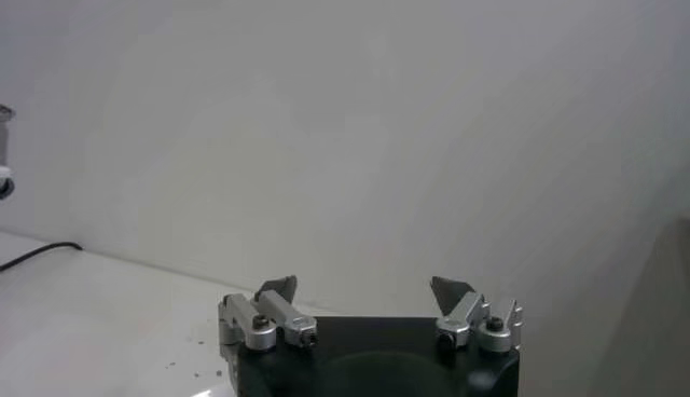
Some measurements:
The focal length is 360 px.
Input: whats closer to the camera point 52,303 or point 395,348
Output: Point 395,348
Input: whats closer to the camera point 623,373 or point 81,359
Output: Point 81,359
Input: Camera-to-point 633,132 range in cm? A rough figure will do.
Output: Approx. 49 cm
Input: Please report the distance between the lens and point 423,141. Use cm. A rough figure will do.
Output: Approx. 51 cm
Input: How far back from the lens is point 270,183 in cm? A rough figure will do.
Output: Approx. 54 cm
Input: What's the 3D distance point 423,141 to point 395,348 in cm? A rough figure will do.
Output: Approx. 40 cm
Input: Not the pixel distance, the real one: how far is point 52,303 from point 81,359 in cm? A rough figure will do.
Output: Approx. 12 cm
